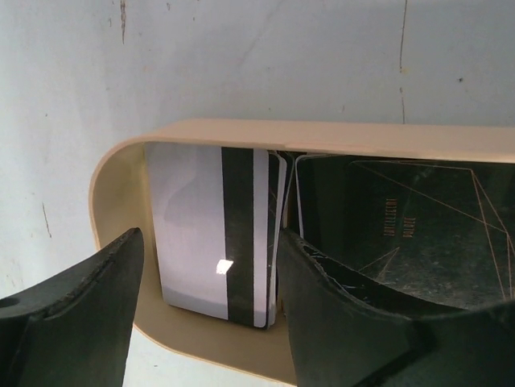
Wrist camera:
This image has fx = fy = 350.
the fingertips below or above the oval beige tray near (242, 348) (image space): above
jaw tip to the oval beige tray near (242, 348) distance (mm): 54
